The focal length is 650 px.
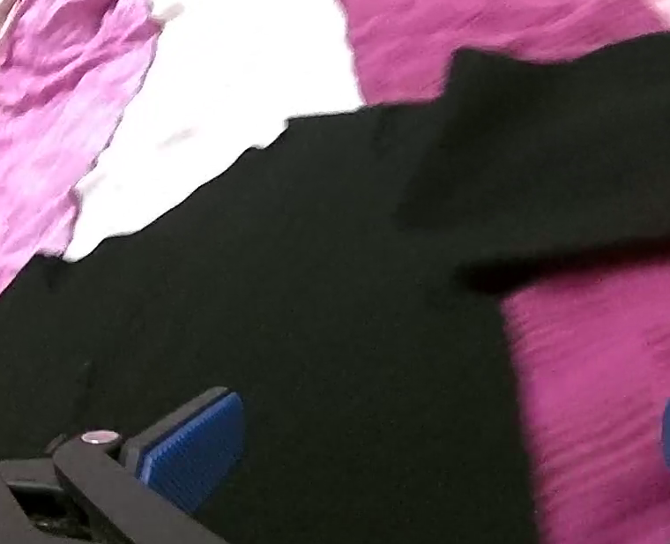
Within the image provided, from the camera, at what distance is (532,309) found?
0.720 feet

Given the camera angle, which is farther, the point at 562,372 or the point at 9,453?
the point at 9,453

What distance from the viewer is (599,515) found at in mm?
155

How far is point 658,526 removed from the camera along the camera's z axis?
0.477ft

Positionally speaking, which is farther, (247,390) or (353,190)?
(353,190)

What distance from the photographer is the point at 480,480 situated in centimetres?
18.0

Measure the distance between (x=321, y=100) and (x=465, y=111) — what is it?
192mm

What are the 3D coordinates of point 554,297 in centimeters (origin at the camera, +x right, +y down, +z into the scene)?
(7.5, 0.9, 21.8)

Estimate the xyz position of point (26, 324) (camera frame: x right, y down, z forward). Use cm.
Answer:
(-22.8, 3.9, 44.7)

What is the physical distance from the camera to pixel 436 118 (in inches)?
11.76

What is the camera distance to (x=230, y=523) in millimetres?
223

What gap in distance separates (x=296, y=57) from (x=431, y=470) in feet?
1.413

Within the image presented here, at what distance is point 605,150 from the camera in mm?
242

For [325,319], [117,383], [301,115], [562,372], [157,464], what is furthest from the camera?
[301,115]

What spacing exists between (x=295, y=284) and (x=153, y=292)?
0.370ft

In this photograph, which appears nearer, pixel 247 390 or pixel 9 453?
pixel 247 390

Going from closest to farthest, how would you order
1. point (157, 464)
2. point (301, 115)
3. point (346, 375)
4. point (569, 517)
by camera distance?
point (157, 464) → point (569, 517) → point (346, 375) → point (301, 115)

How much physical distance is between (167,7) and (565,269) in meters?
0.800

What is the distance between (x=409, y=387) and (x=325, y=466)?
0.040 meters

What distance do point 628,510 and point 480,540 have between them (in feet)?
0.135

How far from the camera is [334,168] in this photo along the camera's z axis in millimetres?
356

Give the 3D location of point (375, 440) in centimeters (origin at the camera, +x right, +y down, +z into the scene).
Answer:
(1.2, 5.5, 21.2)

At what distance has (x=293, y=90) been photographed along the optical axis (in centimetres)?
49.9
